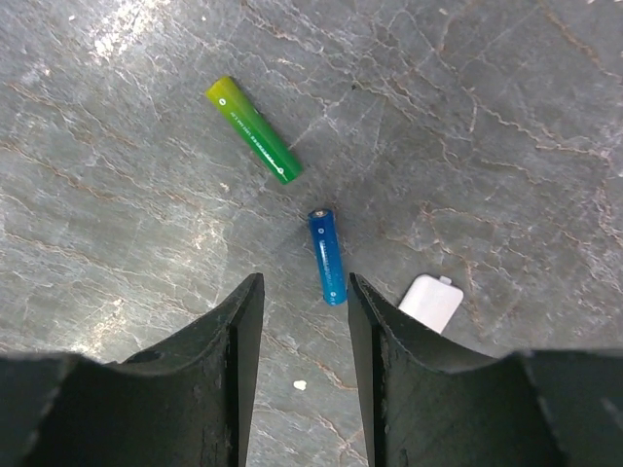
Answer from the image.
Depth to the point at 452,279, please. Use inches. 7.1
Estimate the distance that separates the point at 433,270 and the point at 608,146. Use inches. 3.5
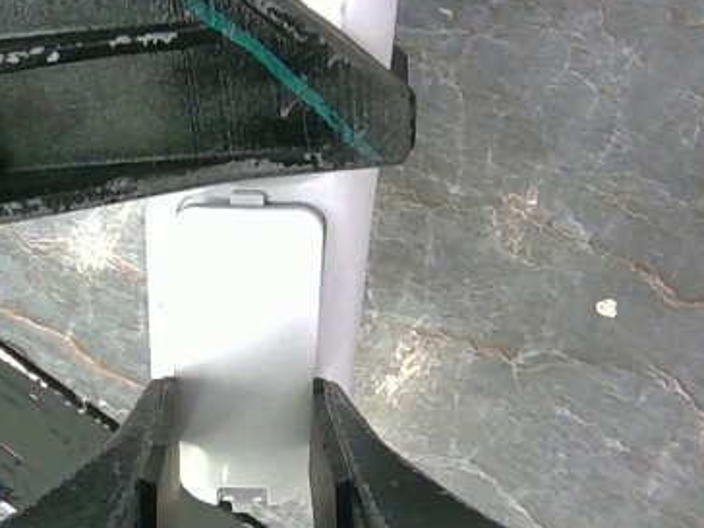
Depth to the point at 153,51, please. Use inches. 4.5
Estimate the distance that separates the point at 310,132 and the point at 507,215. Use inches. 6.1
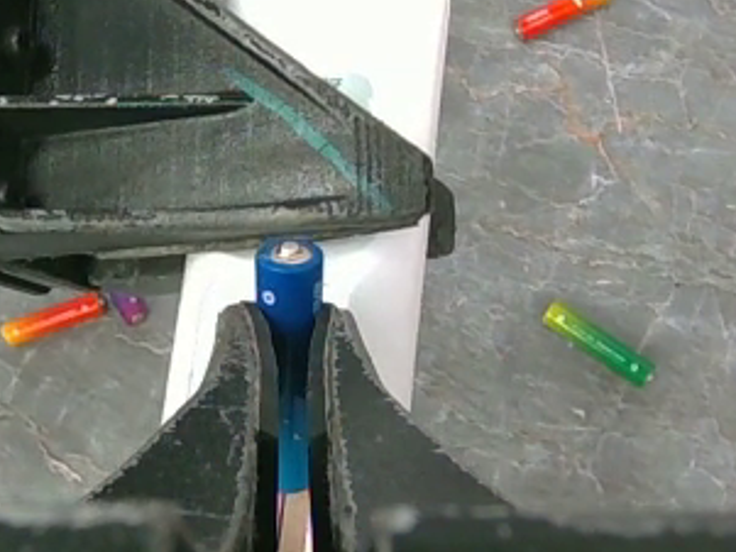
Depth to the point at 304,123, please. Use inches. 6.4
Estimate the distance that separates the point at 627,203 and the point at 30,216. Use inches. 10.9
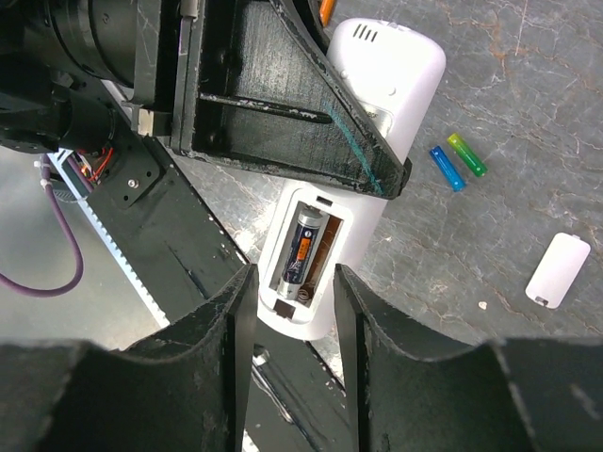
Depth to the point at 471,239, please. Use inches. 12.6
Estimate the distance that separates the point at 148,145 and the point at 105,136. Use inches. 1.9
